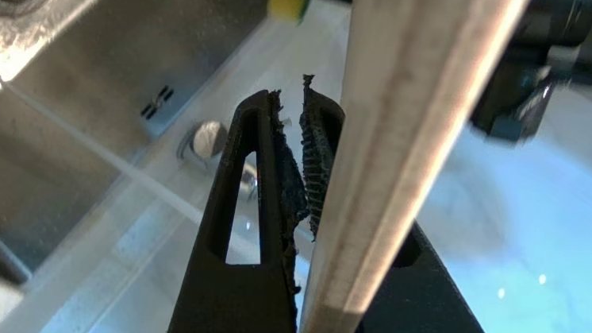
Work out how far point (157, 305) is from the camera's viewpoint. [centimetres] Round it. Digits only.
64
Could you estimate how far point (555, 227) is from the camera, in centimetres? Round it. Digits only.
79
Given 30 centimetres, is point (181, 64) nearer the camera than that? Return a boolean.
False
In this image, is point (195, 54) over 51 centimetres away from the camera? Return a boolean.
True
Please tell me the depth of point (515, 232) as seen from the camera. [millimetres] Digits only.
773
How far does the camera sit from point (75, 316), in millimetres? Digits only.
602
